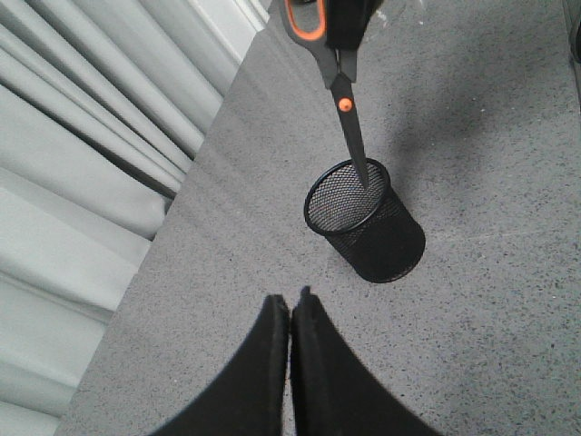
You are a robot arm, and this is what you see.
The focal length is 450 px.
> Work out how far pixel (154, 18) is from the camera's viewpoint.
Roughly 88.7 cm
> Work out how far pixel (415, 60) is from the camera's viewpoint.
Roughly 65.3 cm
> Work out how far pixel (546, 262) is from the camera's viewpoint.
Roughly 37.2 cm
> Work out how far pixel (302, 285) is from the camera's viewpoint.
Roughly 51.0 cm
